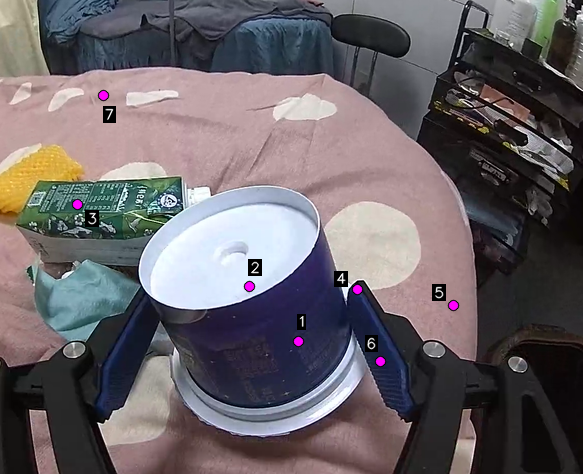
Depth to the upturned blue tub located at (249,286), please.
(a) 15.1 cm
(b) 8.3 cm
b
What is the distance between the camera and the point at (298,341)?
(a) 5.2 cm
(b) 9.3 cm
b
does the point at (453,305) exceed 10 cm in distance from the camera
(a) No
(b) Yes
b
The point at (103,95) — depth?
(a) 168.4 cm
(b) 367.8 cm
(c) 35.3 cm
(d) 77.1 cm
c
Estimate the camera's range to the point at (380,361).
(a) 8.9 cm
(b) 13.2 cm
a
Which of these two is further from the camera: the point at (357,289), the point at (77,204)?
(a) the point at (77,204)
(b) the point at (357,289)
a
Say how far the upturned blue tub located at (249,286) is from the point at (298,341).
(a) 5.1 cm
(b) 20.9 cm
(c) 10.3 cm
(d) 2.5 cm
d
